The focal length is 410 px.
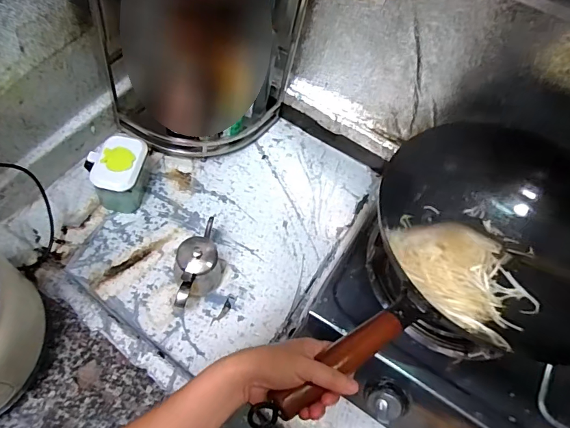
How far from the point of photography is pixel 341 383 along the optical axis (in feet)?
1.237

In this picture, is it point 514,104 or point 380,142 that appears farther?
point 380,142

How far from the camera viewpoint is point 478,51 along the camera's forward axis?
64.3 cm

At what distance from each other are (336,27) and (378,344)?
528 millimetres

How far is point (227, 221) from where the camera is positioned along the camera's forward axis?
753mm

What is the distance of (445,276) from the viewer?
0.548m

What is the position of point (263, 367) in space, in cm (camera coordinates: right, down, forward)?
(-2.1, 14.2, 37.7)

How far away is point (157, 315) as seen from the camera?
64.5cm

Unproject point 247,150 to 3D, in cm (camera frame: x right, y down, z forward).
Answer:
(-8.1, -13.0, 84.4)

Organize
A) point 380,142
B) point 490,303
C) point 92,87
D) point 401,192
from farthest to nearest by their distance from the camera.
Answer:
1. point 380,142
2. point 92,87
3. point 401,192
4. point 490,303

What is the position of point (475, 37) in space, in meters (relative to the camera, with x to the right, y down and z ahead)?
(0.259, -0.246, 0.632)

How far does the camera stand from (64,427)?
1.719 feet

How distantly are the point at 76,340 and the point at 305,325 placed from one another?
1.137ft

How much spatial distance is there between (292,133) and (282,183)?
5.04 inches

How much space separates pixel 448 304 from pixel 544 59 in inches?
13.80

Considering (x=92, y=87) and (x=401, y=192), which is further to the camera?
(x=92, y=87)

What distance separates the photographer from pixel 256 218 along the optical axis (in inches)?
30.36

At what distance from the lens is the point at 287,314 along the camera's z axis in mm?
690

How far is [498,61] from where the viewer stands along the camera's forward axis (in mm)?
641

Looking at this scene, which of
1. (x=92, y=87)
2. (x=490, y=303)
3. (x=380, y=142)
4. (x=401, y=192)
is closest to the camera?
(x=490, y=303)

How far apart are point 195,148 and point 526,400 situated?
2.213 ft

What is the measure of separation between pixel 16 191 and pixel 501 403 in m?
0.786

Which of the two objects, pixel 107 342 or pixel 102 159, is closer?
pixel 107 342
